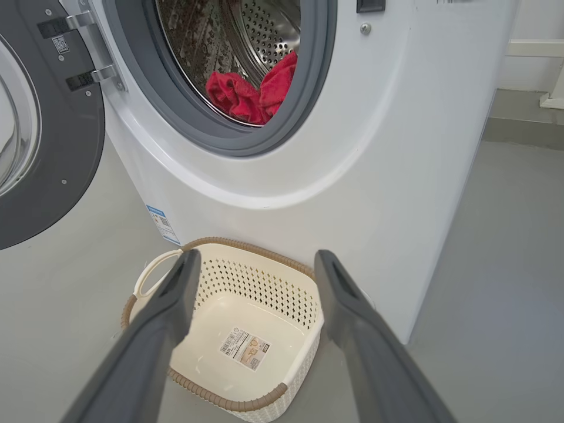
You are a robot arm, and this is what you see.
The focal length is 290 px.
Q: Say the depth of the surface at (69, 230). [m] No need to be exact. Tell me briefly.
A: The camera is 0.85 metres from the surface at (69, 230).
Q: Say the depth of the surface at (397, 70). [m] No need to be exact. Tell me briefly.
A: The camera is 0.24 metres from the surface at (397, 70).
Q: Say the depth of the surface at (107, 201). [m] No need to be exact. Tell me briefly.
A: The camera is 0.95 metres from the surface at (107, 201).
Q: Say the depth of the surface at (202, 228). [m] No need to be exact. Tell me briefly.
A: The camera is 0.55 metres from the surface at (202, 228).
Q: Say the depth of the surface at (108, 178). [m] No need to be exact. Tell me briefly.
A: The camera is 1.09 metres from the surface at (108, 178).
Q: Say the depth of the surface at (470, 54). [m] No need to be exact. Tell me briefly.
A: The camera is 0.21 metres from the surface at (470, 54).
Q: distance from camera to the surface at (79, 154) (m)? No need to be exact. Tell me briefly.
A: The camera is 0.43 metres from the surface at (79, 154).
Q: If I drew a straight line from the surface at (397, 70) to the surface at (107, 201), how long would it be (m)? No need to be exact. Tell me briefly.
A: 1.00 metres or so.
